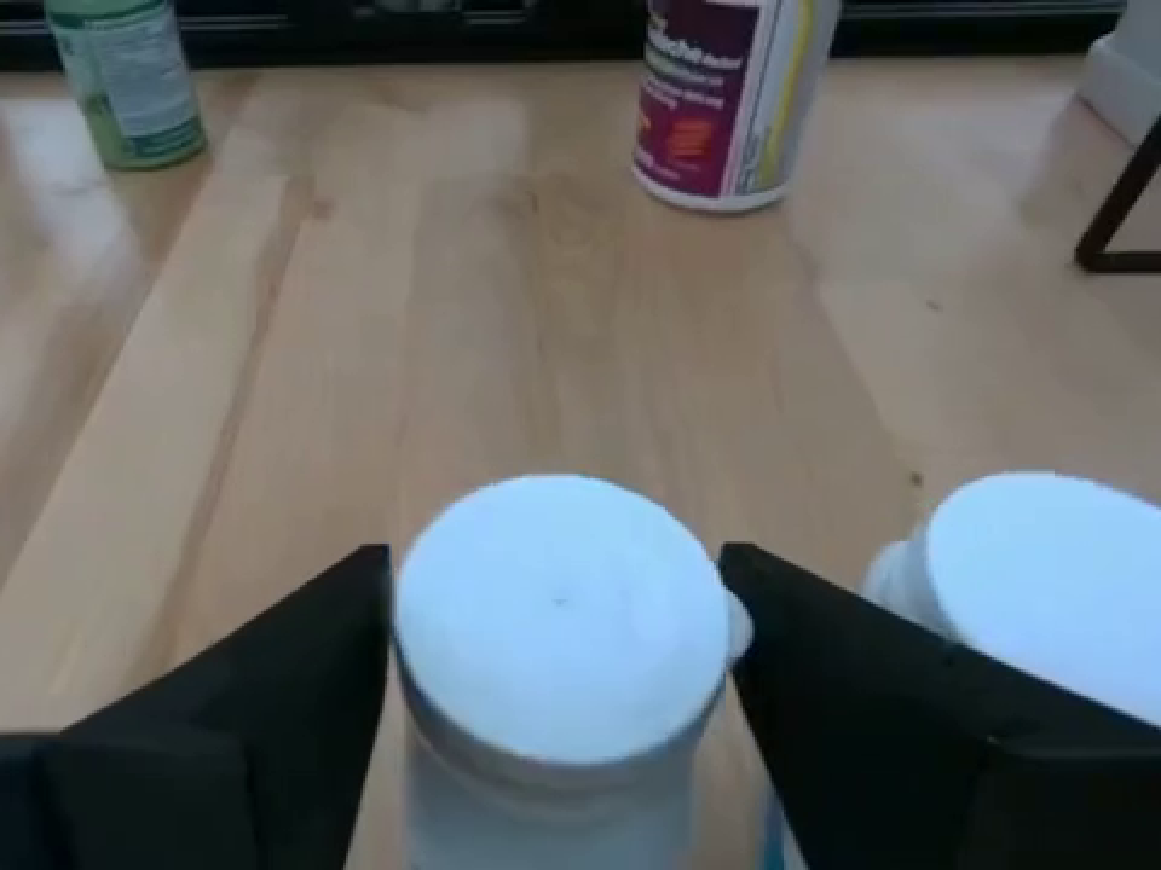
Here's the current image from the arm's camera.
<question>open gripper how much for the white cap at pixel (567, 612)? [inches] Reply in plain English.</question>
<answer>It's about 1.4 inches across.</answer>
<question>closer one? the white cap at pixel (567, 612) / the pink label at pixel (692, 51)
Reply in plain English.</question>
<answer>The white cap is nearer.</answer>
